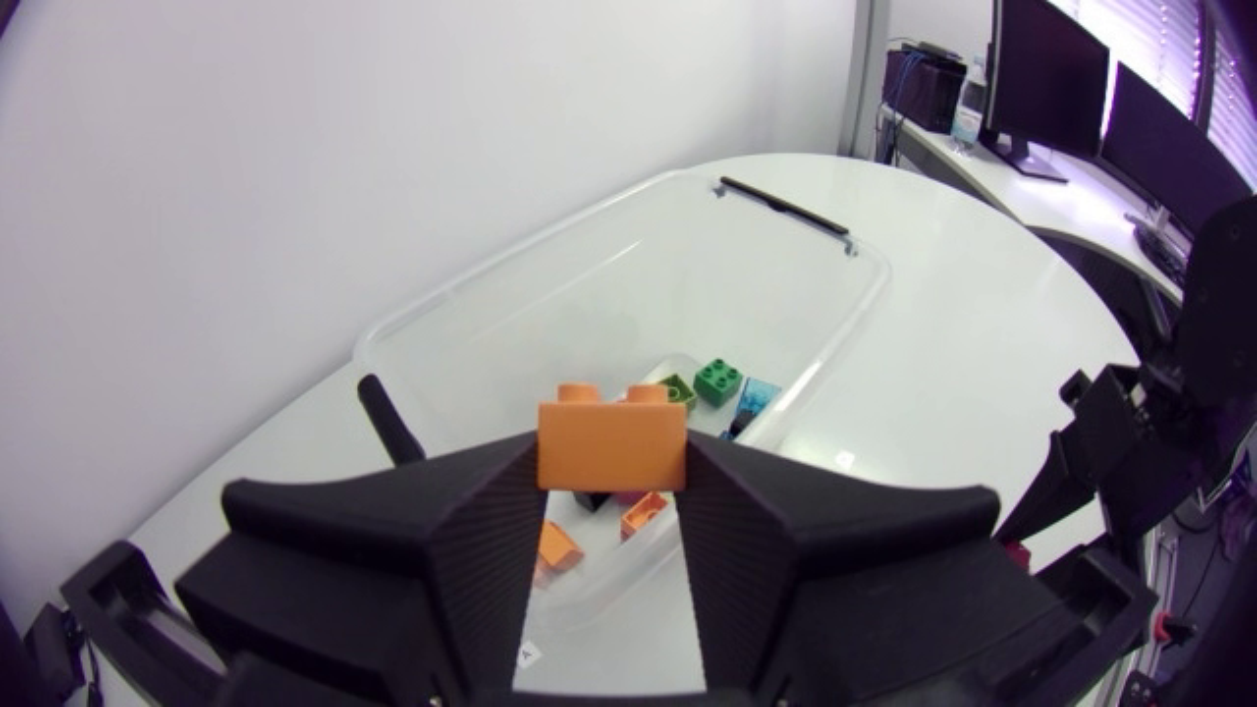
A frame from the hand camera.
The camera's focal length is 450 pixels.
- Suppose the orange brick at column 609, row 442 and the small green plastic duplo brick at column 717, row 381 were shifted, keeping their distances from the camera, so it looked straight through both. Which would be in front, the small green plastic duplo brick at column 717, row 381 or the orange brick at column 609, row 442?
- the orange brick
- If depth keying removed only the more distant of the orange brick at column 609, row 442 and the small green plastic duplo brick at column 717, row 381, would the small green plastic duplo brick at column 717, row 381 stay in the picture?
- no
